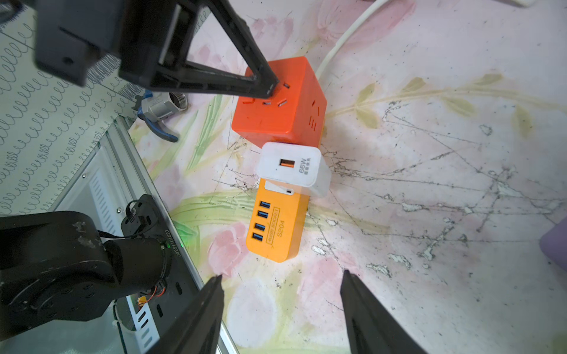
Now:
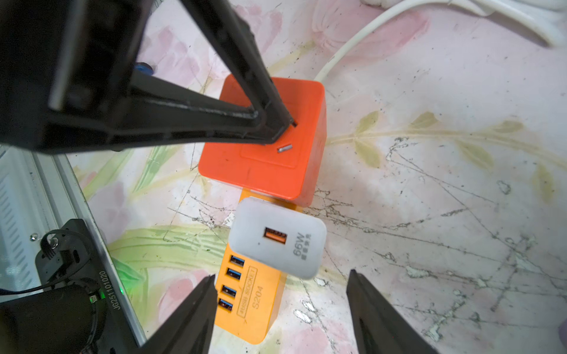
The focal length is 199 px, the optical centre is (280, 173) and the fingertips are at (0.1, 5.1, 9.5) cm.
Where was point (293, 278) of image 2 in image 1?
[310, 221]
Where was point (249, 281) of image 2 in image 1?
[274, 218]
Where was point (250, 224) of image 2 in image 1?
[270, 158]
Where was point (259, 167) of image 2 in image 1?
[267, 118]
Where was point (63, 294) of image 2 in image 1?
[144, 241]
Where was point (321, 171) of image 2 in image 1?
[328, 136]
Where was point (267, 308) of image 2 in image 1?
[288, 235]
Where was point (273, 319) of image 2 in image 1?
[295, 253]
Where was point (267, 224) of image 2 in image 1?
[281, 157]
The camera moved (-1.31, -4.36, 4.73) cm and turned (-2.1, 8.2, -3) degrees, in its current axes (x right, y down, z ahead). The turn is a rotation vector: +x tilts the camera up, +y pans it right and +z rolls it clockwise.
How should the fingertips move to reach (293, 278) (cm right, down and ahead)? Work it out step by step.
Match in image 1: (310, 221)
Lens distortion: small
Corrected for the turn = (310, 221) rotated by (2.1, -8.2, 3) degrees = (279, 214)
Parallax in y = 214 − 278 = -64 px
Pixels from centre = 214 − 173 = 41 px
Depth = (focal length × move down − pixels from centre × move ahead) ÷ parallax = (199 × (-4.36) − 41 × 4.73) ÷ (-64) = (-867.64 − 193.93) ÷ (-64) = -1061.57 ÷ (-64) = 16.6 cm
Right of the camera ≈ 1.1 cm
Down from the camera ≈ 8.2 cm
Offset = (right, down, depth) − fingertips = (1.1, 8.2, 16.6) − (0.1, 5.1, 9.5) = (1.0, 3.1, 7.1) cm
Would closing now pinch that exact spot? no
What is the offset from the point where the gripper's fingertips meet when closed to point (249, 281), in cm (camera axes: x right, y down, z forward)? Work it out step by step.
Match in image 1: (274, 218)
Lens distortion: small
Corrected for the turn = (274, 218) rotated by (2.1, -8.2, 3) degrees = (243, 210)
Parallax in y = 210 − 281 = -71 px
Pixels from centre = 210 − 173 = 37 px
Depth = (focal length × move down − pixels from centre × move ahead) ÷ parallax = (199 × (-4.36) − 37 × 4.73) ÷ (-71) = (-867.64 − 175.01) ÷ (-71) = -1042.65 ÷ (-71) = 14.7 cm
Right of the camera ≈ -2.3 cm
Down from the camera ≈ 7.5 cm
Offset = (right, down, depth) − fingertips = (-2.3, 7.5, 14.7) − (0.1, 5.1, 9.5) = (-2.4, 2.4, 5.2) cm
Would closing now pinch that exact spot? no
